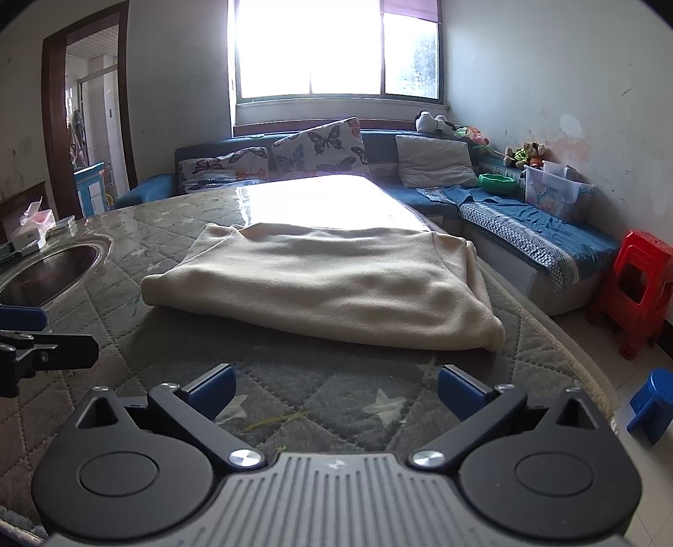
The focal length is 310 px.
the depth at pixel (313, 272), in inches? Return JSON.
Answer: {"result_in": 9.3}
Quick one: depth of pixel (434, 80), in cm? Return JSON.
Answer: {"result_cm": 255.9}
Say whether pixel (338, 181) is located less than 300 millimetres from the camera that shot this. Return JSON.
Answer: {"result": false}
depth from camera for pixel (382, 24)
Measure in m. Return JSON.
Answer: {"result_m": 2.168}
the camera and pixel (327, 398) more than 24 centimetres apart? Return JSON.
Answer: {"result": false}
